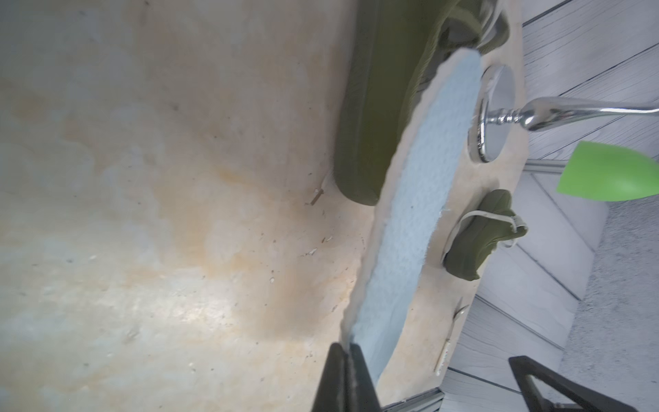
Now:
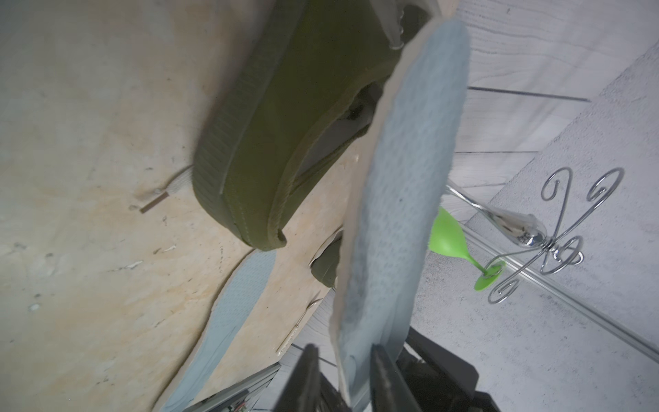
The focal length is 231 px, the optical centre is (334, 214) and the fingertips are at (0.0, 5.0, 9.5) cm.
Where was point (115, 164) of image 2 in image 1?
[294, 173]
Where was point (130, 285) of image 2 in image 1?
[312, 269]
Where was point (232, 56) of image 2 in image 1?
[339, 76]
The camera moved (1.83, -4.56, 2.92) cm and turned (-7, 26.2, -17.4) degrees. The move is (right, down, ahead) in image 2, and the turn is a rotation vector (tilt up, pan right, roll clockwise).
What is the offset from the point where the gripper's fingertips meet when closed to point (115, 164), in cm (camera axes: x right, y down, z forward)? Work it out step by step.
In image 1: (294, 173)
Lens distortion: small
With the camera's turn undone = (294, 173) rotated by (7, -26.2, 17.4) degrees = (188, 100)
Shift in x = 188 − 115 = 73 px
Pixels from centre = 188 − 334 = -146 px
Depth = (focal length × move right − pixels from centre × move ahead) ÷ shift = (231 × 1.83 − (-146) × 2.92) ÷ 73 = (422.73 − (-426.32)) ÷ 73 = 849.05 ÷ 73 = 11.6 cm
Right of the camera ≈ -11.1 cm
Down from the camera ≈ -2.4 cm
Offset = (right, down, depth) − fingertips = (-11.1, -2.4, 11.6) − (0.0, 5.0, 9.5) = (-11.1, -7.4, 2.1) cm
If I closed now, would that point be between the fingertips? no
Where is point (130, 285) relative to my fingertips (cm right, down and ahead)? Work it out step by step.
In image 1: (312, 269)
Lens distortion: small
With the camera's turn undone = (312, 269) rotated by (7, -26.2, 17.4) degrees = (180, 219)
Shift in y = 219 − 285 = -66 px
Pixels from centre = 219 − 214 = 5 px
Depth = (focal length × move down − pixels from centre × move ahead) ÷ shift = (231 × (-4.56) − 5 × 2.92) ÷ (-66) = (-1053.36 − 14.6) ÷ (-66) = -1067.96 ÷ (-66) = 16.2 cm
Right of the camera ≈ -14.5 cm
Down from the camera ≈ 4.6 cm
Offset = (right, down, depth) − fingertips = (-14.5, 4.6, 16.2) − (0.0, 5.0, 9.5) = (-14.5, -0.4, 6.7) cm
If I closed now, would that point be between the fingertips? no
